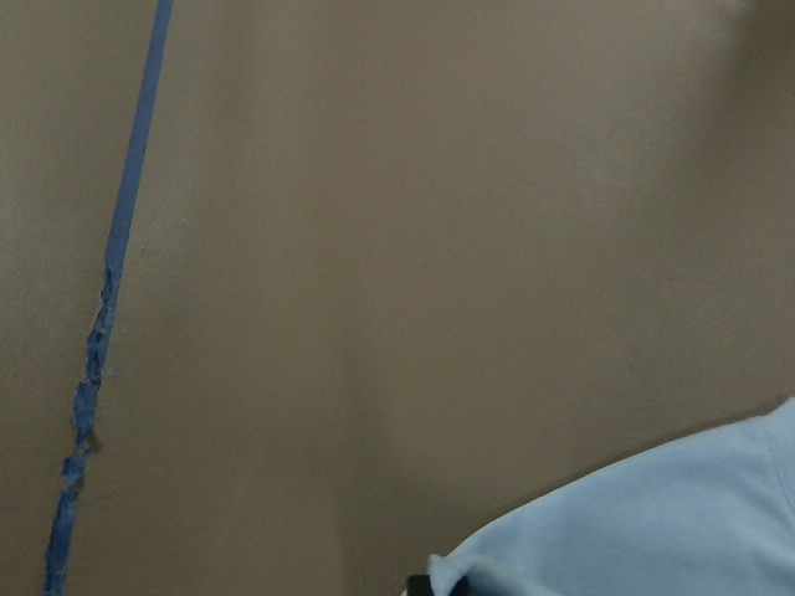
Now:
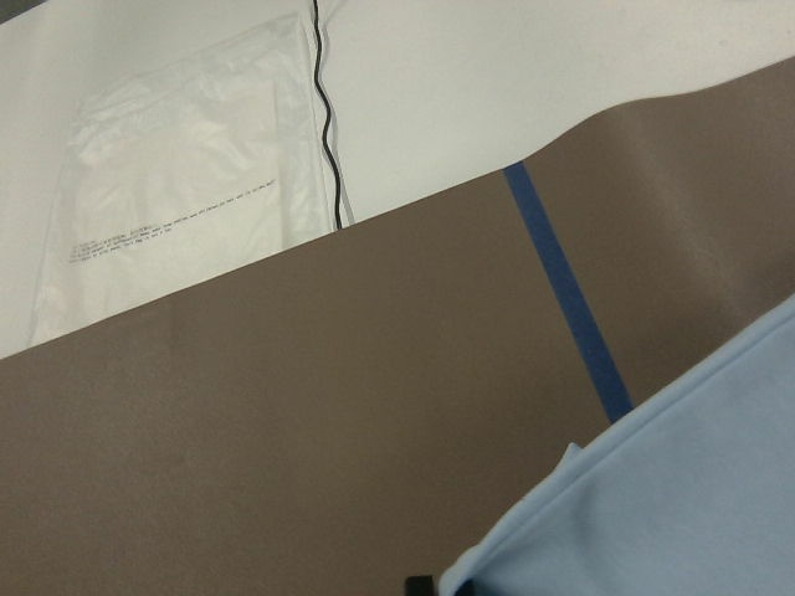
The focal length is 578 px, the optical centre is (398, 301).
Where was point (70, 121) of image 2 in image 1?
out of view
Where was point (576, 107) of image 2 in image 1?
out of view
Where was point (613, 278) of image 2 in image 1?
[187, 73]
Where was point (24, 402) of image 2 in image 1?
out of view
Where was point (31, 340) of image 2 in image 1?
out of view
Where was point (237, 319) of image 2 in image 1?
out of view
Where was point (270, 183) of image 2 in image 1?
out of view
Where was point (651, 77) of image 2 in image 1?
out of view
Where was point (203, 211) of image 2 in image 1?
out of view
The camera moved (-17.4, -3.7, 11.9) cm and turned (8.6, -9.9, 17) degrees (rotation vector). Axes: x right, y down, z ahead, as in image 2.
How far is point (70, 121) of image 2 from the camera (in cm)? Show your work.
Same point in image 1: out of view, so can't triangulate
Depth by eye ~ 64.5 cm
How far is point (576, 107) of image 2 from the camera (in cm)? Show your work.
Same point in image 1: out of view, so can't triangulate
Depth by eye ~ 42.7 cm
